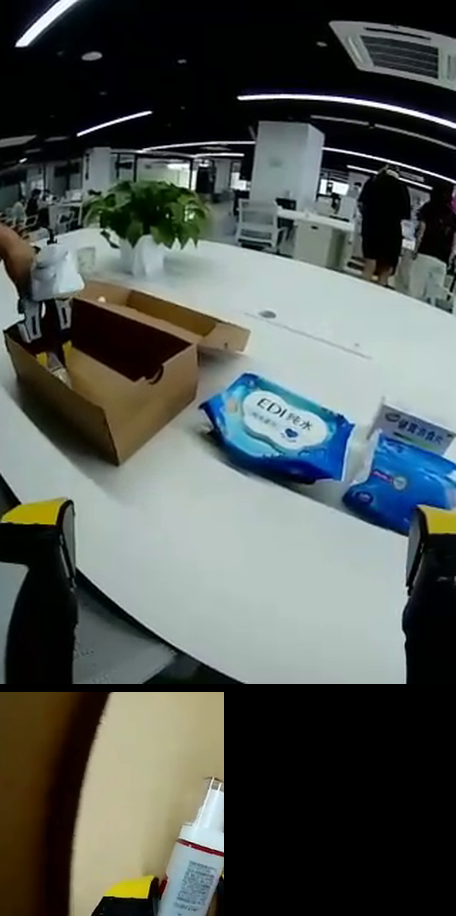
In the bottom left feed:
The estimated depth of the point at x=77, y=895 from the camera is 0.139 m.
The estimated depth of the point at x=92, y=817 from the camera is 0.141 m.
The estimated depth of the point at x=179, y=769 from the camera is 0.133 m.
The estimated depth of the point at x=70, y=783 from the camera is 0.145 m.
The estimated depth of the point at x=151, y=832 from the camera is 0.133 m.
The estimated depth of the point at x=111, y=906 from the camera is 0.082 m.
